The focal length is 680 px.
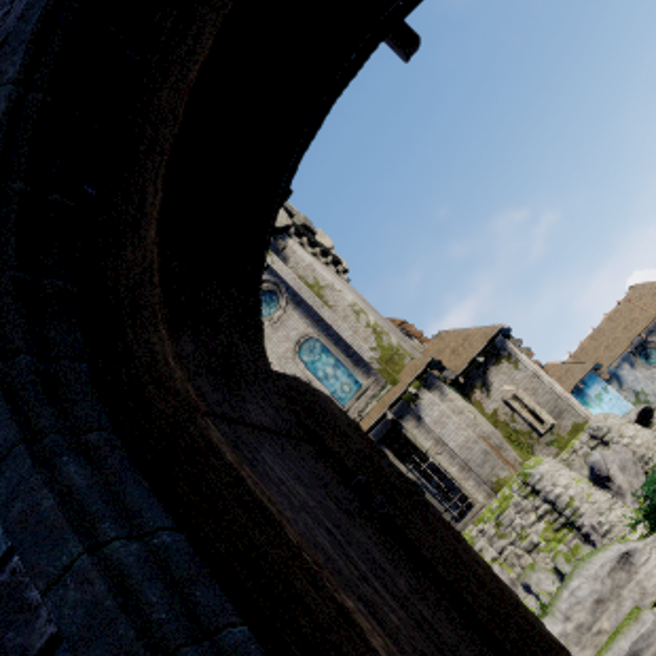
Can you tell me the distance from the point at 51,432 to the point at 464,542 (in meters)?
0.79

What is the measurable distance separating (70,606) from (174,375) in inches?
16.9

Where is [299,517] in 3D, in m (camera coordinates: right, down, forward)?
(-0.04, 0.31, 1.10)

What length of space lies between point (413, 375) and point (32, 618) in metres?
26.5

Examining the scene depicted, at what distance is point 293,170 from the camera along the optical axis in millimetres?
1961

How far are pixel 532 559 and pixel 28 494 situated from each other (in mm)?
23894

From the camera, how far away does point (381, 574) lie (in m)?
1.13

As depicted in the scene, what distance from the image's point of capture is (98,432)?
1.15 m

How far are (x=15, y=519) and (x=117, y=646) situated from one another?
26cm

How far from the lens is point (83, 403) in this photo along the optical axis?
1.18 metres

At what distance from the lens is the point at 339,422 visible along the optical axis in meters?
1.57

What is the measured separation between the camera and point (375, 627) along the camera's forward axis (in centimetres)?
95

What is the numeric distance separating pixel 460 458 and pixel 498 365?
556cm

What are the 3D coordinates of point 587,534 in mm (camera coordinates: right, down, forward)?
(8700, 6972, 21072)

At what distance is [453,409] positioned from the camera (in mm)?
26272

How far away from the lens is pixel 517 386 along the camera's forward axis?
92.8 ft

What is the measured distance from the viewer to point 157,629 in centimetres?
89

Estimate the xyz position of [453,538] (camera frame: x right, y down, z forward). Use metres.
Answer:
(0.27, 0.44, 1.36)
